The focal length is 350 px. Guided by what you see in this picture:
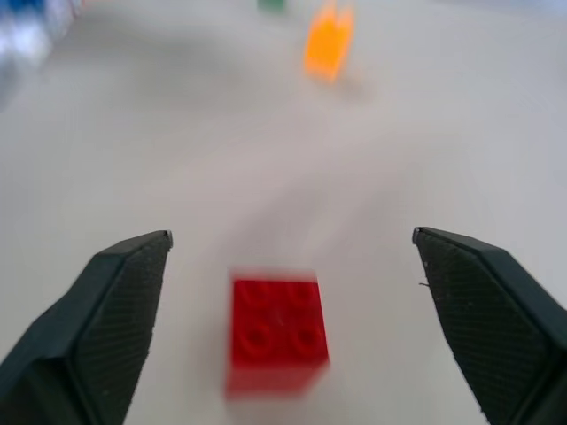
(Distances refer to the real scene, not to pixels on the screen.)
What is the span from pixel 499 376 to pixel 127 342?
0.242 feet

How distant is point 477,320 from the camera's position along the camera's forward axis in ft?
0.236

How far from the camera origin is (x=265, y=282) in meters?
0.121

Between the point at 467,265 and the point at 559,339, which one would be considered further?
the point at 467,265

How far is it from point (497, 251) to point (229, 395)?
0.317 ft

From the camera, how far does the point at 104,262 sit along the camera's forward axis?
72 millimetres

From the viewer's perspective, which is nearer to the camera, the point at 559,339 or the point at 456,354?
the point at 559,339

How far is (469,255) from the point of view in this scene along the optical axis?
76 millimetres

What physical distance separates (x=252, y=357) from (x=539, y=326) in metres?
0.075

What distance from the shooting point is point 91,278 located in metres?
0.067

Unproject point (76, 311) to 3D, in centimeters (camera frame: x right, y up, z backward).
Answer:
(-3.5, -1.7, -6.0)

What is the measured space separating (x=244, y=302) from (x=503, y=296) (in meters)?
0.075

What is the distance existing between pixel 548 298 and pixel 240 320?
0.081m

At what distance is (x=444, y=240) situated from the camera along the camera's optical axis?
0.089 metres

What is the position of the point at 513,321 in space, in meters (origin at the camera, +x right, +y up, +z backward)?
(0.043, -0.020, -0.063)

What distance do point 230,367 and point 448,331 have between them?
6.3 centimetres

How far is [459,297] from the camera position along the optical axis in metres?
0.080

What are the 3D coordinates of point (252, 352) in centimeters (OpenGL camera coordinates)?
(-0.8, -4.3, -10.6)

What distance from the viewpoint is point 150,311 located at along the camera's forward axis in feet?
0.282

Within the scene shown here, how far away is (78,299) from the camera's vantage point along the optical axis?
0.204 ft
